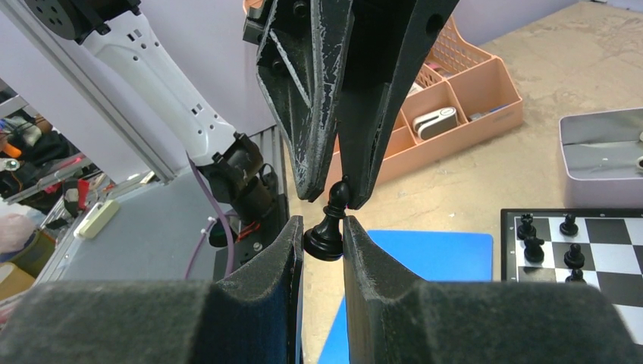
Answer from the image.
gripper tip distance to the glossy black pawn at pixel <327, 237> = 1.7cm
